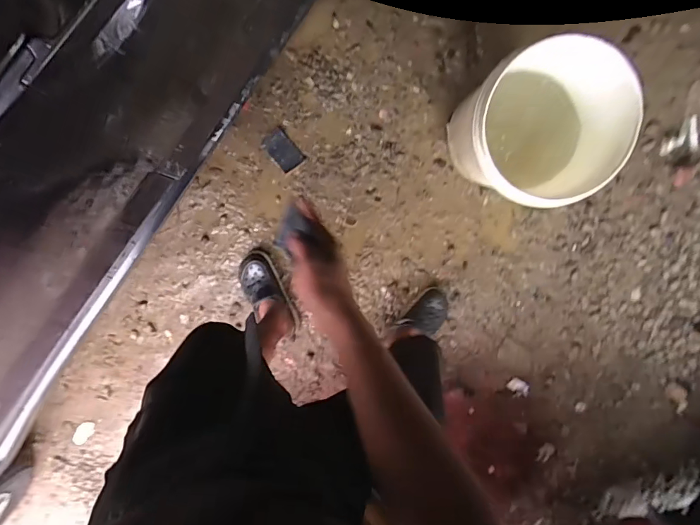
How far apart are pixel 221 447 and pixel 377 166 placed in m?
0.819

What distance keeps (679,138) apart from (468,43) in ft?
1.893

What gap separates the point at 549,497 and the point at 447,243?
0.842 m

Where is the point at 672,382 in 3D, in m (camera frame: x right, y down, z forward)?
(0.932, 0.347, 1.247)

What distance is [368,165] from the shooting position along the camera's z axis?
114.6 cm

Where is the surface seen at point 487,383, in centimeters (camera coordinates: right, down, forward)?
(40.2, 35.4, 126.3)

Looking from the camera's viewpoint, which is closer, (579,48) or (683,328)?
(579,48)

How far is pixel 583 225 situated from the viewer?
3.858 feet

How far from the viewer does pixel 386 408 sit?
39.9 centimetres

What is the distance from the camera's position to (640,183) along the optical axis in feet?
3.730

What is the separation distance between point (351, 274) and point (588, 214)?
665 millimetres

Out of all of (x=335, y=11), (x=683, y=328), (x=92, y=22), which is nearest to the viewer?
(x=92, y=22)

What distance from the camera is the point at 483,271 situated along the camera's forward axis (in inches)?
47.61

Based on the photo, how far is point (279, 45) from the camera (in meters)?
0.810

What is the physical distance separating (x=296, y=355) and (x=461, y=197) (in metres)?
0.644

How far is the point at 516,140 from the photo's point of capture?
3.235 ft

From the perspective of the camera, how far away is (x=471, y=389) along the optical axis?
127.1cm

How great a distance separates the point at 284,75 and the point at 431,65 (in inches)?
14.80

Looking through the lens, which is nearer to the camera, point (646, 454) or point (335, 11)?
point (335, 11)

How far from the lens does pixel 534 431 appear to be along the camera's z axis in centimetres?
127.9

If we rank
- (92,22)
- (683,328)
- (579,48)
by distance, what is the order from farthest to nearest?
(683,328) > (579,48) > (92,22)

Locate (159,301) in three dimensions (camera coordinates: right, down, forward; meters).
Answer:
(-0.530, 0.109, 1.204)

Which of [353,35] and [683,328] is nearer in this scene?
[353,35]
